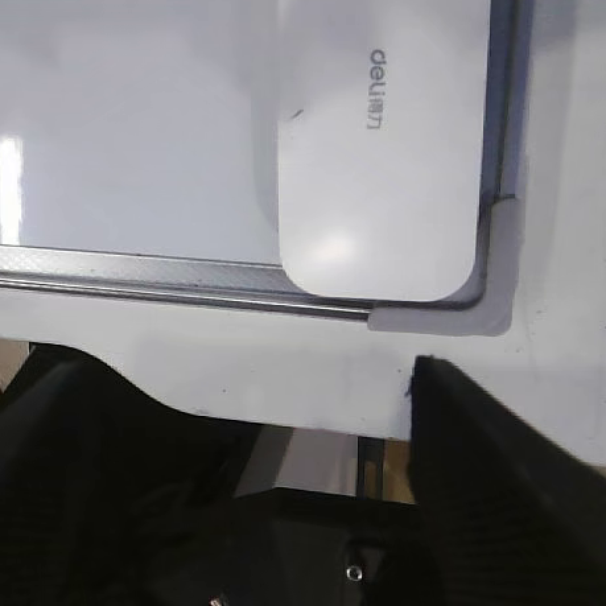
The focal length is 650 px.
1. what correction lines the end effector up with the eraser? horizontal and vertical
Right 1.7 inches and up 1.1 inches.
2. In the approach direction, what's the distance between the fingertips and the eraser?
3.6 inches.
